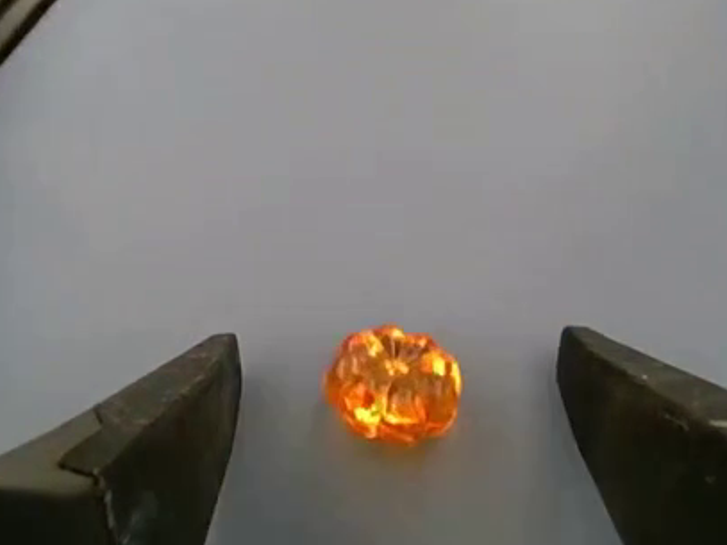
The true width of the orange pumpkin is 0.9 in.
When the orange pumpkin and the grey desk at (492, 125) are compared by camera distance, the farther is the grey desk.
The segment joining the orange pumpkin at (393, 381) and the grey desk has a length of 3.1 in.
